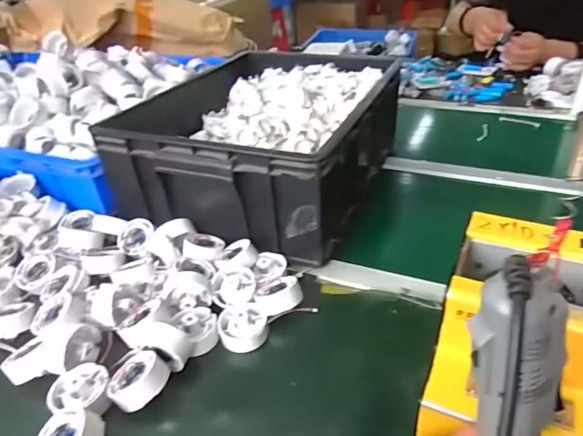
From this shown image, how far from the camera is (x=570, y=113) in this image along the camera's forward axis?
97.0 centimetres

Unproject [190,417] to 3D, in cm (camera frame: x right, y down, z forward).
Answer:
(-9.8, 19.4, 42.3)

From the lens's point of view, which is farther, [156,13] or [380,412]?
[156,13]

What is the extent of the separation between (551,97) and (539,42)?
262mm

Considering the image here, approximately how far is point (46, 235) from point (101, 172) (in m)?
0.123

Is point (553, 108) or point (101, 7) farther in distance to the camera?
point (101, 7)

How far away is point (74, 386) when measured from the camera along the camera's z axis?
0.427 meters

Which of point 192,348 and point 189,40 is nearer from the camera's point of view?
point 192,348

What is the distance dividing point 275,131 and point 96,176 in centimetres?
28.2

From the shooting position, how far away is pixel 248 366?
0.469m

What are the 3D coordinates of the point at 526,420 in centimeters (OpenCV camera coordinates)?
(12.4, 10.7, 22.3)

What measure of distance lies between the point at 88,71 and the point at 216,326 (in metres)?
0.553

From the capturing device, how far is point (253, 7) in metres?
2.139

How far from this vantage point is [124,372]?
44.3 cm

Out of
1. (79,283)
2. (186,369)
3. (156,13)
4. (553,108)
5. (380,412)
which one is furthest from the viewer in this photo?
(156,13)

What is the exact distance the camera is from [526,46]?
1198 millimetres

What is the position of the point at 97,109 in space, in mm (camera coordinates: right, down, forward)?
(-329, -185, 760)

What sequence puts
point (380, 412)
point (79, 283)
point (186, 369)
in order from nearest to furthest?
point (380, 412) → point (186, 369) → point (79, 283)

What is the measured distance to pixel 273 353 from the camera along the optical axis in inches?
19.04

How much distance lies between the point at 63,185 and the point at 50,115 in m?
0.139

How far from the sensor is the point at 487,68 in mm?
1263

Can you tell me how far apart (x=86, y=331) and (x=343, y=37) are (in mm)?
2088

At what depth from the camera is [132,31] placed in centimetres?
135.1
